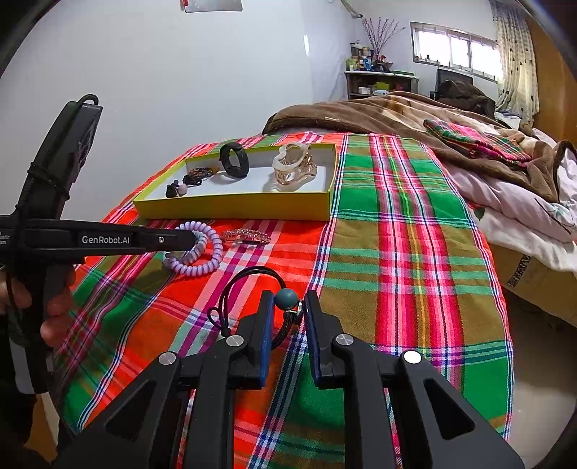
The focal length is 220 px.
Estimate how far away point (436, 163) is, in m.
0.288
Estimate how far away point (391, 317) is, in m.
0.135
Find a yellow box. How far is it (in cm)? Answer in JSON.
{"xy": [253, 197], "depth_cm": 21.7}
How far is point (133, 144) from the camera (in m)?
0.734
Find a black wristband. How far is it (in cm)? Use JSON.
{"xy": [237, 171], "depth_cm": 32.3}
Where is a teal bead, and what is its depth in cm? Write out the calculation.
Location: (285, 298)
Opposite edges: (286, 288), (286, 310)
Size in the image = 310 - 288 = 22 px
Real size: about 1.2 cm
Distance = focal length * real size / size in the image = 220 * 1.2 / 22 = 12.0 cm
